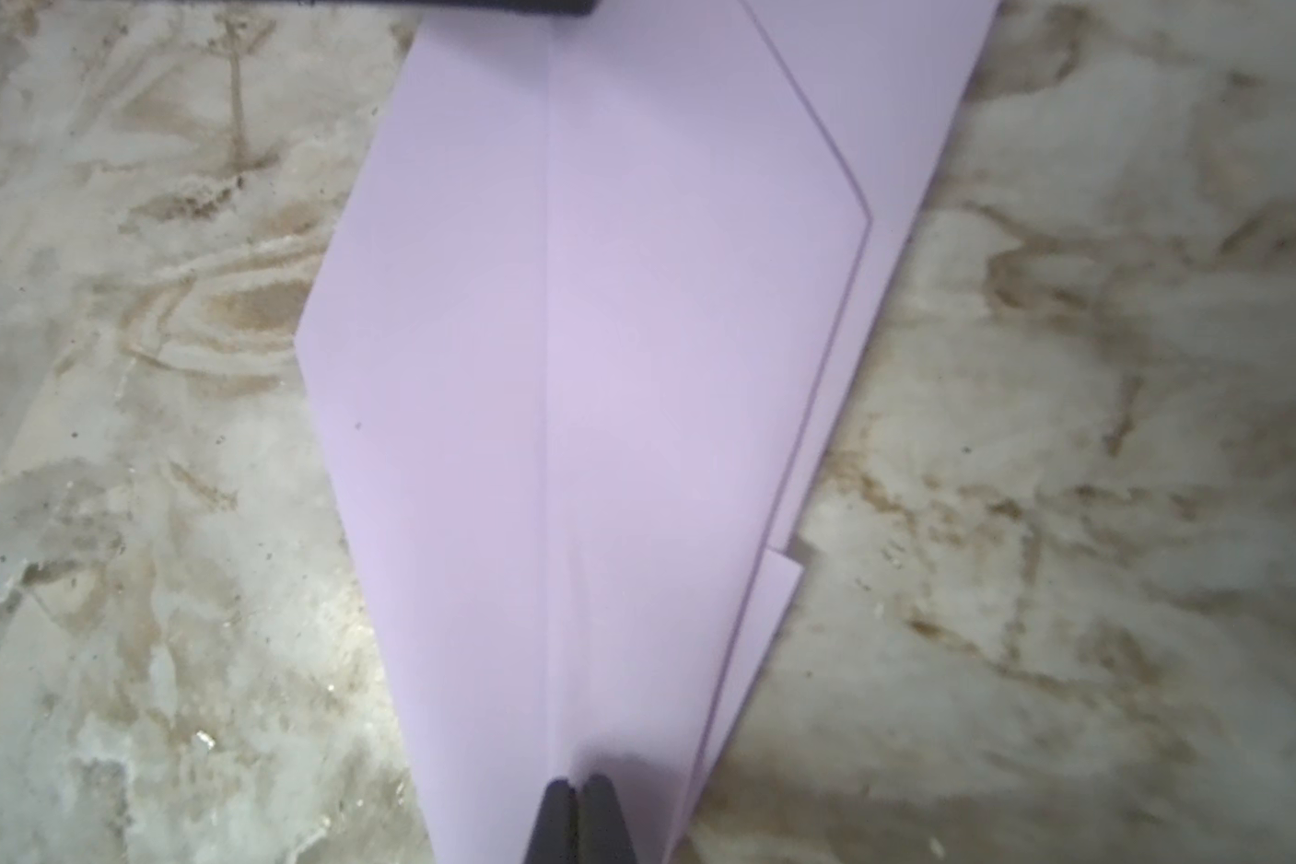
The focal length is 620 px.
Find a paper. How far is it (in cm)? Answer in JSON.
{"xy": [618, 341], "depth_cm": 10.3}
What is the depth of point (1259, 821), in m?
0.077
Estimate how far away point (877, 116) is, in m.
0.095
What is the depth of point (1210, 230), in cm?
8.4
